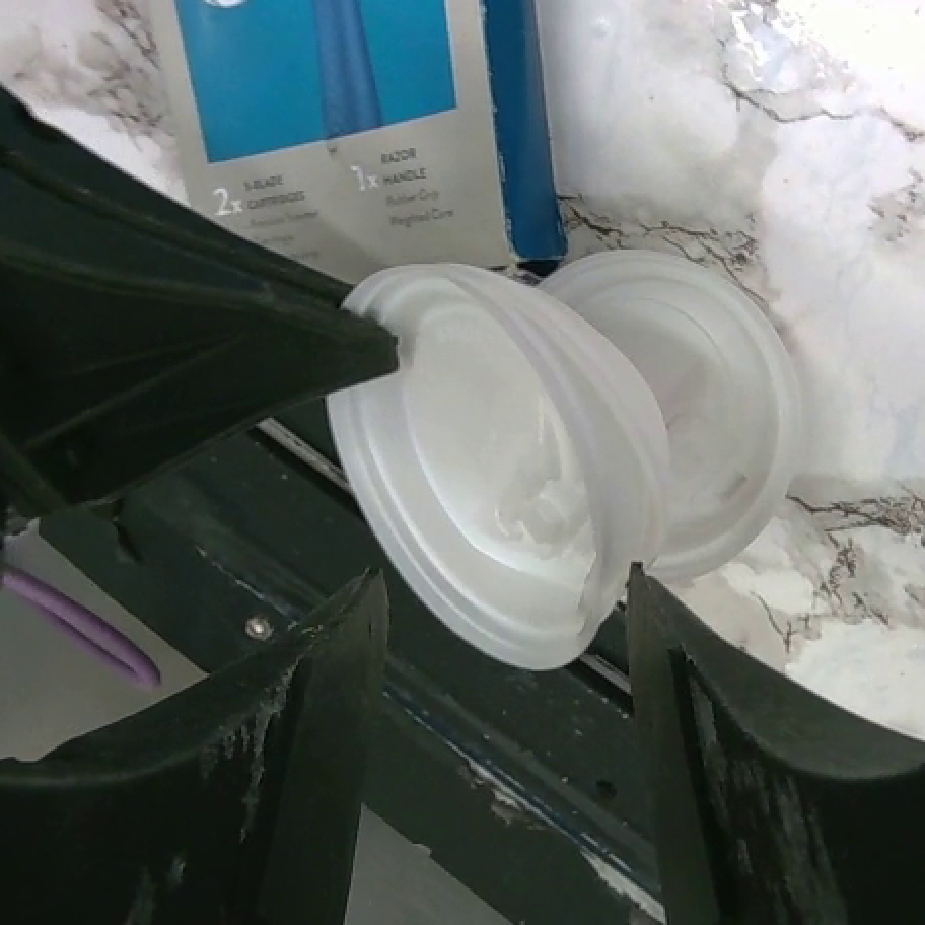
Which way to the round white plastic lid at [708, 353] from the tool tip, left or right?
right

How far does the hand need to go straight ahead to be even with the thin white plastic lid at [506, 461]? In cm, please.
4.0

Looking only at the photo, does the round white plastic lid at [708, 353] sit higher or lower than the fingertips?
higher

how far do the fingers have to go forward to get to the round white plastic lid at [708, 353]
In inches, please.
3.4

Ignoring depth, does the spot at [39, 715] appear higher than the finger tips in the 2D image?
no

